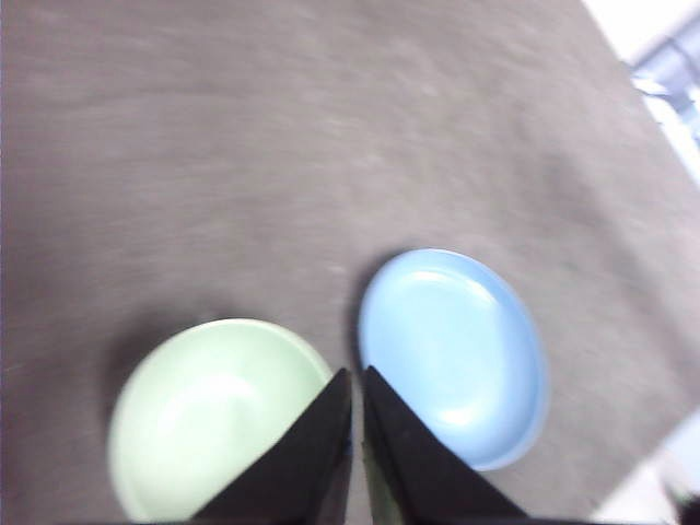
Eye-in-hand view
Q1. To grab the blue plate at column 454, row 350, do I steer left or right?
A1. right

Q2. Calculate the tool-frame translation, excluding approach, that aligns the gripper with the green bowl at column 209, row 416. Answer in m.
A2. left: 0.105m, down: 0.151m

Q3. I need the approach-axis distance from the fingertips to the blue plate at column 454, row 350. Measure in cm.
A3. 30.4cm

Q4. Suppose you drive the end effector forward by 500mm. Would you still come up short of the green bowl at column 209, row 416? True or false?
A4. false

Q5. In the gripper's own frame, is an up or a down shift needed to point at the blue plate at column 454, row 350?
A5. down

